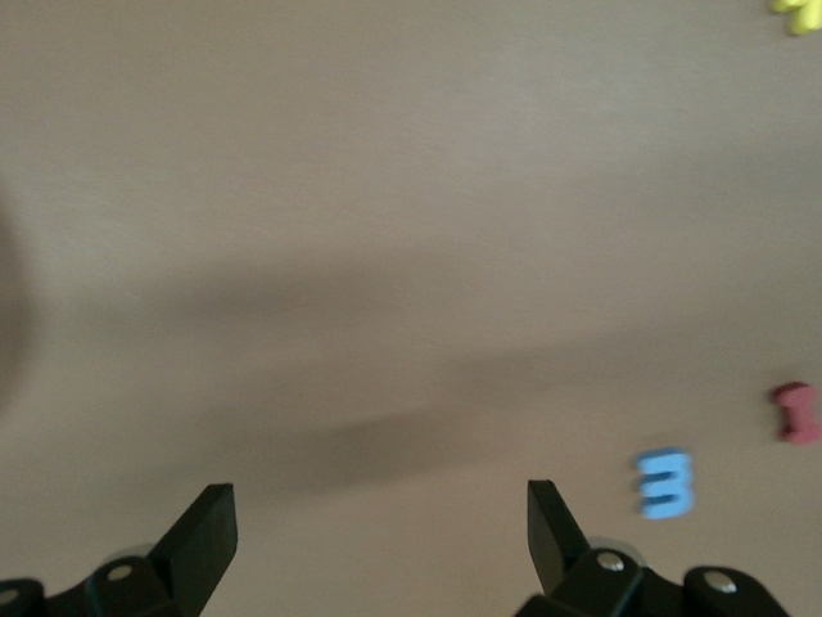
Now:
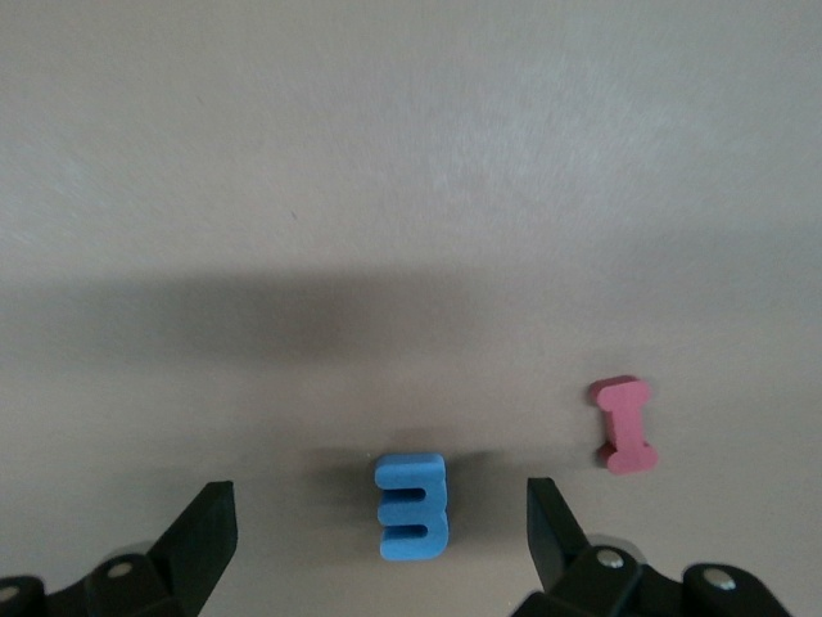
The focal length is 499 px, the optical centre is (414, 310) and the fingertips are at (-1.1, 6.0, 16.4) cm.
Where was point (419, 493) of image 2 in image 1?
[668, 474]
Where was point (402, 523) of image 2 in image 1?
[662, 495]
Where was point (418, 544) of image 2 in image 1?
[672, 507]
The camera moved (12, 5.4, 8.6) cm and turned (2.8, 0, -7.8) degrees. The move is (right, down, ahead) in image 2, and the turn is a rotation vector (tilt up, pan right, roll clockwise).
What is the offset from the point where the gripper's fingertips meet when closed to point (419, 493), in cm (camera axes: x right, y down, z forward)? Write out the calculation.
Same point in image 1: (668, 474)
Lens distortion: small
With the camera's turn undone = (668, 474) rotated by (-2.8, 0, 7.8) degrees = (646, 535)
Disparity in x = 646 − 419 = 227 px
Pixels from centre = 646 − 414 = 232 px
Depth = (focal length × move right − pixels from centre × move ahead) ÷ disparity = (499 × 12 − 232 × 8.6) ÷ 227 = (5988 − 1995.2) ÷ 227 = 3992.8 ÷ 227 = 17.6 cm
Right of the camera = (x − centre x) × depth ÷ focal length = (419 − 414) × 17.6 ÷ 499 = 0.2 cm
Down from the camera = (y − centre y) × depth ÷ focal length = (493 − 310) × 17.6 ÷ 499 = 6.5 cm
From the fingertips = (right, down, depth) − fingertips = (0.2, 6.5, 17.6) − (-1.1, 6.0, 16.4) = (1.3, 0.5, 1.2) cm
Between the fingers? maybe
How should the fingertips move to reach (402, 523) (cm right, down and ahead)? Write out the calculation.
Same point in image 1: (662, 495)
Lens distortion: small
With the camera's turn undone = (662, 495) rotated by (-2.8, 0, 7.8) degrees = (638, 556)
Disparity in x = 638 − 402 = 236 px
Pixels from centre = 638 − 414 = 224 px
Depth = (focal length × move right − pixels from centre × move ahead) ÷ disparity = (499 × 12 − 224 × 8.6) ÷ 236 = (5988 − 1926.4) ÷ 236 = 4061.6 ÷ 236 = 17.2 cm
Right of the camera = (x − centre x) × depth ÷ focal length = (402 − 414) × 17.2 ÷ 499 = -0.4 cm
Down from the camera = (y − centre y) × depth ÷ focal length = (523 − 310) × 17.2 ÷ 499 = 7.3 cm
From the fingertips = (right, down, depth) − fingertips = (-0.4, 7.3, 17.2) − (-1.1, 6.0, 16.4) = (0.7, 1.3, 0.8) cm
Between the fingers? maybe
